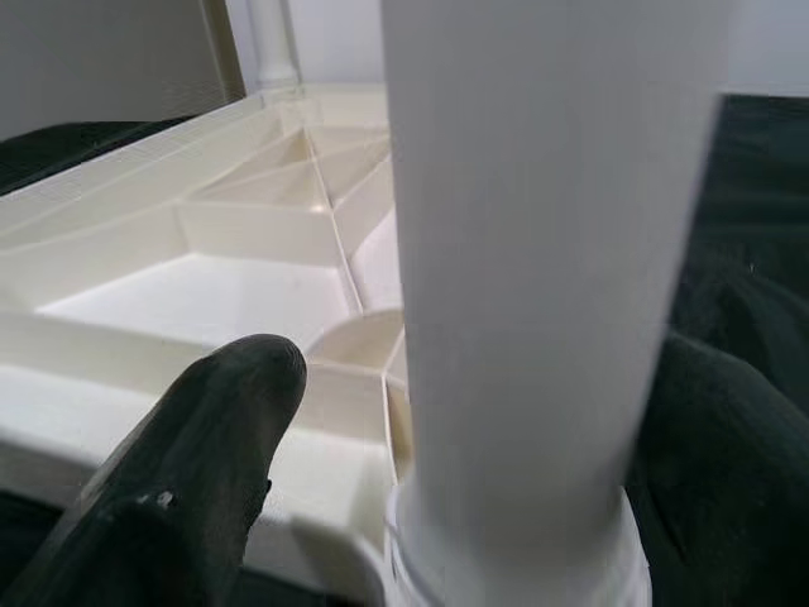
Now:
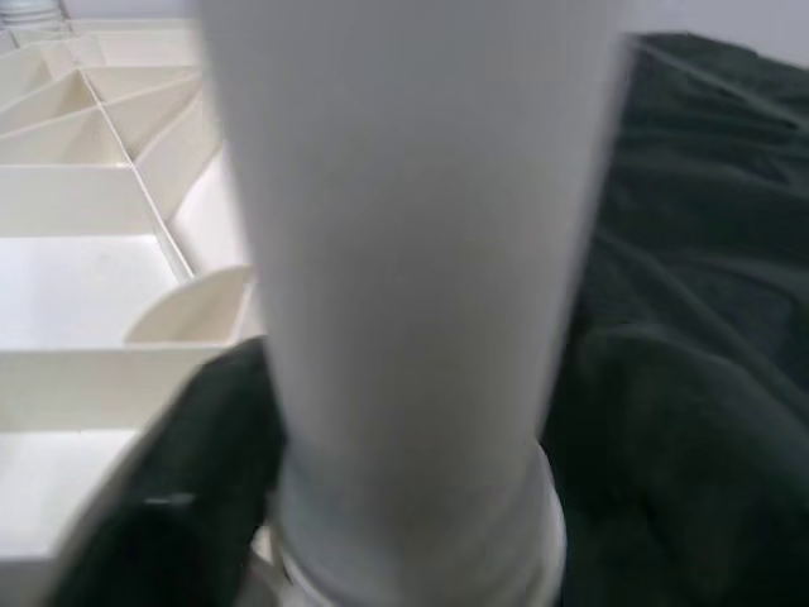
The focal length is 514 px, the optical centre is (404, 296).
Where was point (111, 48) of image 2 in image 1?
[330, 109]
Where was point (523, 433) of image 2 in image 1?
moved
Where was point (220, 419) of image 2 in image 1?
on the gripper
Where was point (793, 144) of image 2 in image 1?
out of view
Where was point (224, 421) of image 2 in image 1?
on the gripper
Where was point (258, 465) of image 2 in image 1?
on the gripper
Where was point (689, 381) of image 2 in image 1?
on the gripper
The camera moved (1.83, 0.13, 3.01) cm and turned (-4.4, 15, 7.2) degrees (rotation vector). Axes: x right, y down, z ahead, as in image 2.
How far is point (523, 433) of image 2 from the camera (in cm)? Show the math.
Same point in image 1: it moved, so can't triangulate
Depth by eye ≈ 6.5 cm
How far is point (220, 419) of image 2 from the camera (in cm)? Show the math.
Same point in image 1: it moves with the camera, so can't triangulate
Depth by eye ≈ 6.4 cm
